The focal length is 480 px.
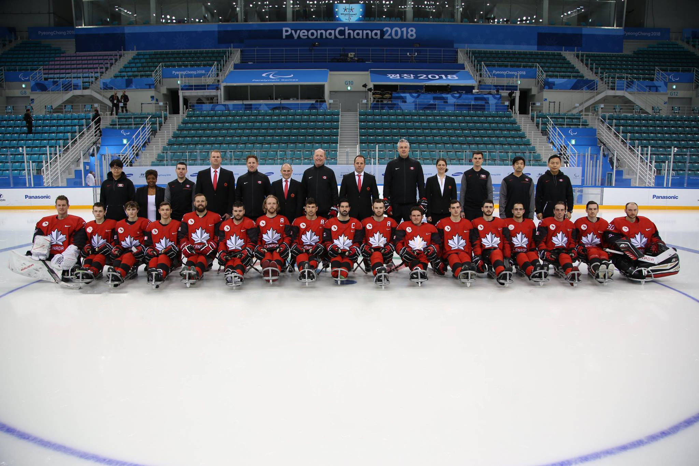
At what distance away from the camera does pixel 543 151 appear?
18.3 m

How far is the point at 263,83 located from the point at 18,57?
14.6m

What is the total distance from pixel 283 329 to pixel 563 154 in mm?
14370

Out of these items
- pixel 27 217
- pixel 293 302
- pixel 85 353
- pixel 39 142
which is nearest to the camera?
pixel 85 353

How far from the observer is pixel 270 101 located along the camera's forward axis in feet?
74.1

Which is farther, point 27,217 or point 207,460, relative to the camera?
point 27,217

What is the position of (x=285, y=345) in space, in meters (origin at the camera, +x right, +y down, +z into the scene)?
(-0.51, 0.89, 3.85)

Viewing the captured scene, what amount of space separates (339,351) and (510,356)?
1287 millimetres

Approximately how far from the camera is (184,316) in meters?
4.56

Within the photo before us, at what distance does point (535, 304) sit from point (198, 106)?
20.1 meters

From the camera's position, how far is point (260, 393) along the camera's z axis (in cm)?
302

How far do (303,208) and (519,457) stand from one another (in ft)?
15.2

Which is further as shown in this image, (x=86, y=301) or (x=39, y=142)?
(x=39, y=142)

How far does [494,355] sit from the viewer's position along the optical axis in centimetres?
366

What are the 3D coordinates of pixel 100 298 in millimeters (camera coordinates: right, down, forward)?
(-2678, 704, 5203)

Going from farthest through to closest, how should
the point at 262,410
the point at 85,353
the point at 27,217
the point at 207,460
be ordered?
the point at 27,217 > the point at 85,353 > the point at 262,410 > the point at 207,460

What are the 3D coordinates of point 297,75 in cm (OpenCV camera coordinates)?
(-245, -746, 2292)

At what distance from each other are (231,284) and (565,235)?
411 centimetres

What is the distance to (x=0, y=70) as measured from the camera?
25.1 meters

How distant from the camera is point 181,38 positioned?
26.8 meters

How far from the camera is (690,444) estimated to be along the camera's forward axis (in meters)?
2.49

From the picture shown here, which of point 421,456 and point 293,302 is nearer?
point 421,456

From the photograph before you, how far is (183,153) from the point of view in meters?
16.3
